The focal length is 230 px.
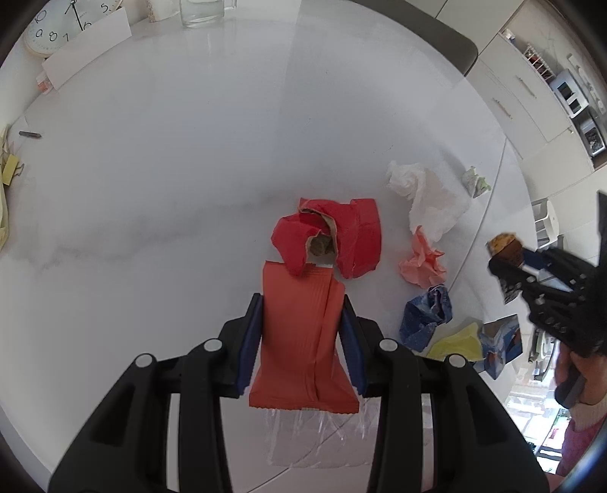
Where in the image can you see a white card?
[87, 45]

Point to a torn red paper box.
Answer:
[341, 235]

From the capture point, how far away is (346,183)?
19.0 centimetres

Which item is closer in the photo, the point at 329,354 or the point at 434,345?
the point at 329,354

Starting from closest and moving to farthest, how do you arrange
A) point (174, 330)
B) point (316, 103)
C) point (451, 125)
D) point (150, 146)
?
point (174, 330), point (150, 146), point (316, 103), point (451, 125)

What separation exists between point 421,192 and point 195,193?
0.190 meters

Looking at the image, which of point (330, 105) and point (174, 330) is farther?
point (330, 105)

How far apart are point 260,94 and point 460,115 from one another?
0.321 m

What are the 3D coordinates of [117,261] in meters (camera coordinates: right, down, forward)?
(-0.140, 0.010, 0.141)

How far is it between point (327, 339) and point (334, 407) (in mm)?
36

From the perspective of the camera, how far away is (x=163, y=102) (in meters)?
0.178

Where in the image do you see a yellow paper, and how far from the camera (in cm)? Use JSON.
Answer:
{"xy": [459, 343], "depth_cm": 16.1}

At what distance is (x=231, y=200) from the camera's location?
16.8 cm

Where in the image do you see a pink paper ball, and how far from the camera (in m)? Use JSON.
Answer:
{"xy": [423, 261], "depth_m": 0.170}

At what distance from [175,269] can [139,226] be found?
0.158 ft

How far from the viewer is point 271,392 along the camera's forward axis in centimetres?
10.0

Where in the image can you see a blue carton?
(500, 341)

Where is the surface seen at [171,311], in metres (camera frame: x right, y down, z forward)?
(-0.088, 0.044, 0.142)

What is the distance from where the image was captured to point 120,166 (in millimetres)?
156

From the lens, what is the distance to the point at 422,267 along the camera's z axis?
17.4 centimetres

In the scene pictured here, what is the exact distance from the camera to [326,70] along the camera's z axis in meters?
0.226

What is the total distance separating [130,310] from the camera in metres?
0.135

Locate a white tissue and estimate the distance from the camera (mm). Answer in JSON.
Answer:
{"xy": [428, 197], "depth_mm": 187}
